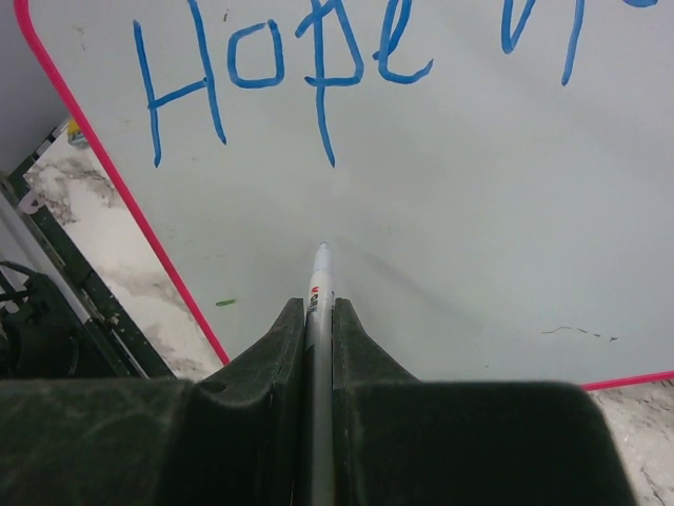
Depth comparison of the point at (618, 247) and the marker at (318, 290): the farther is the point at (618, 247).
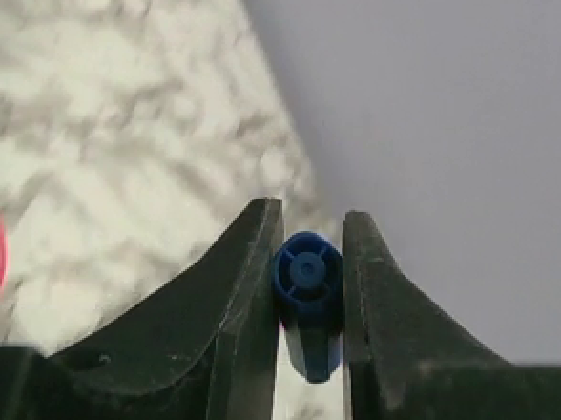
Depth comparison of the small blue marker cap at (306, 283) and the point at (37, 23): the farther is the point at (37, 23).
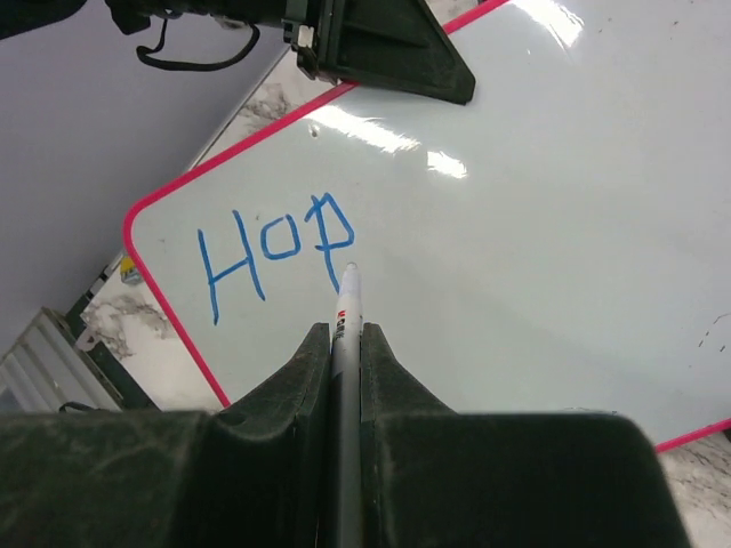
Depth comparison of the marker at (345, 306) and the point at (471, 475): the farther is the marker at (345, 306).
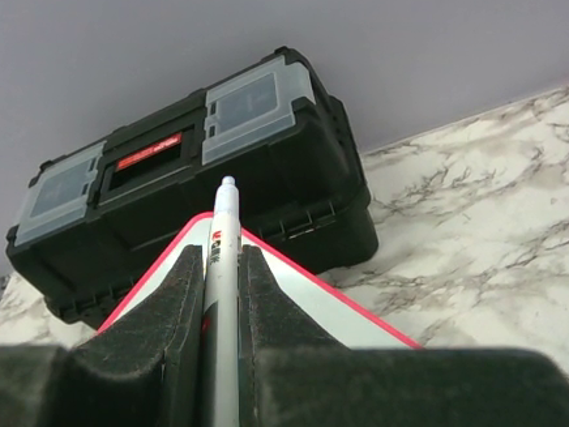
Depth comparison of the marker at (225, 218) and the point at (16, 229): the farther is the point at (16, 229).
